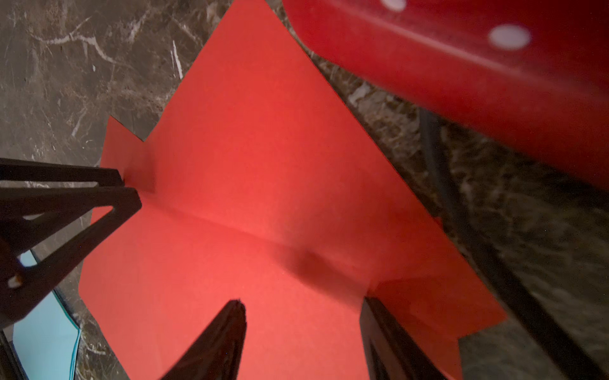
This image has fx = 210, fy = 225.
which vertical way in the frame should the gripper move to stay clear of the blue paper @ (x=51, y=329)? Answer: up
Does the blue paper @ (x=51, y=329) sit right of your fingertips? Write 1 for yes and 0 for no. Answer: 0
